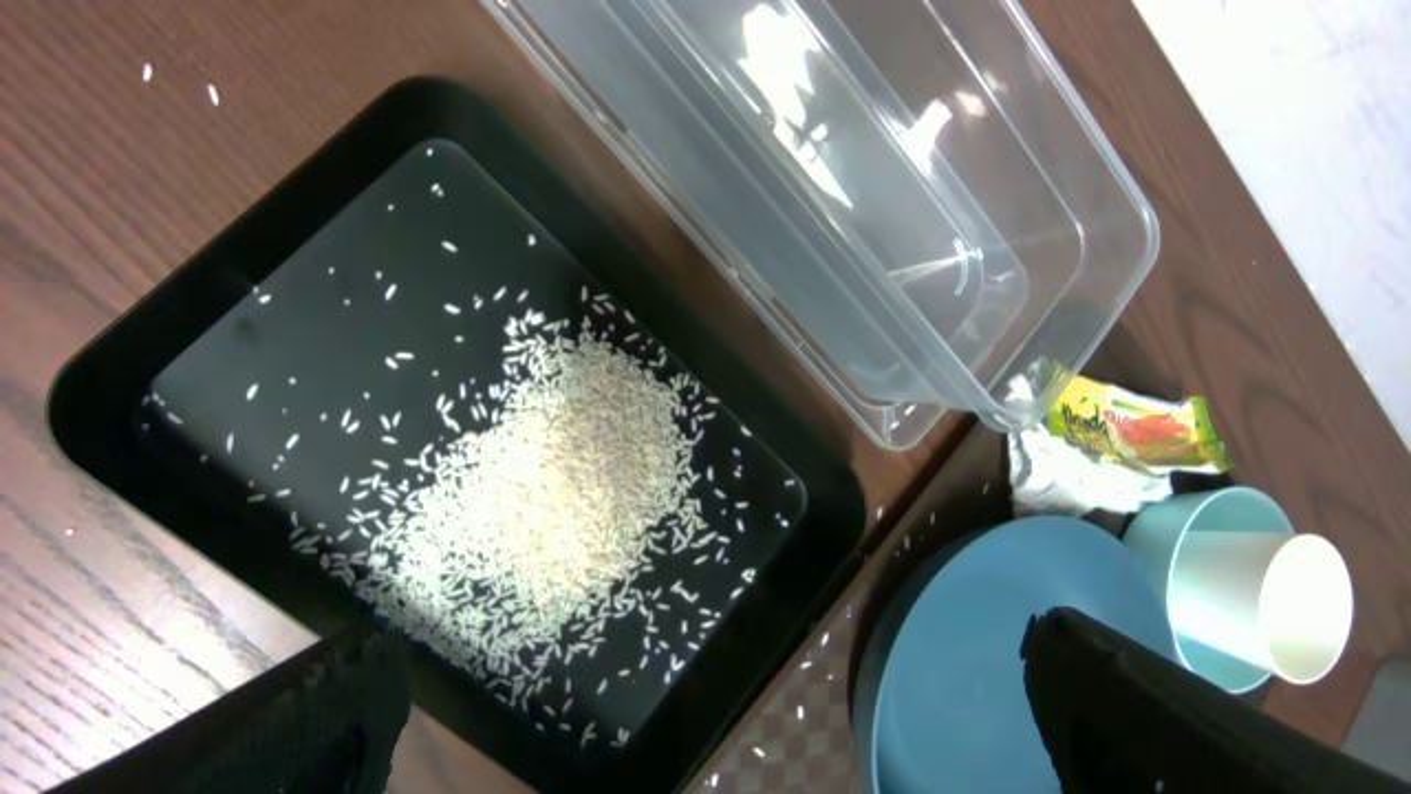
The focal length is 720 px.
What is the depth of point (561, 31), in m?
0.314
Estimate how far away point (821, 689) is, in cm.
36.6
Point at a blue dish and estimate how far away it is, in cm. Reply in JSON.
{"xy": [942, 717], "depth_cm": 39.1}
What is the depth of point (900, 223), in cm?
38.7
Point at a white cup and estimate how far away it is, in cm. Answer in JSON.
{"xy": [1262, 585], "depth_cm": 36.2}
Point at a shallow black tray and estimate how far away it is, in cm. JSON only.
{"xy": [135, 451], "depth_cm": 26.1}
